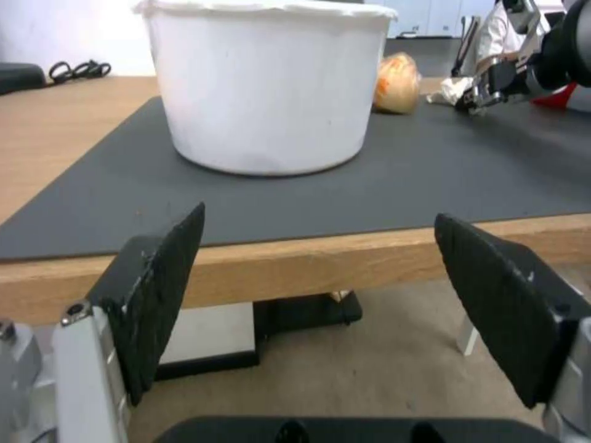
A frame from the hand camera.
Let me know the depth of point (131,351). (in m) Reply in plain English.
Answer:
Roughly 0.078 m from the viewpoint.
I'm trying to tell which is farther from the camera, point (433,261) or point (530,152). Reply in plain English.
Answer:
Point (530,152), by depth.
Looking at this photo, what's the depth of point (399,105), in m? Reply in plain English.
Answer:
It's roughly 0.417 m from the lens.
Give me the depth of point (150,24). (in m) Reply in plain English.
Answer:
Approximately 0.214 m.
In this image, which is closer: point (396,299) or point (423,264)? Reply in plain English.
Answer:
It's point (423,264).
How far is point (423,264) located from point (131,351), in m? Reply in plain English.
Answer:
Roughly 0.176 m.
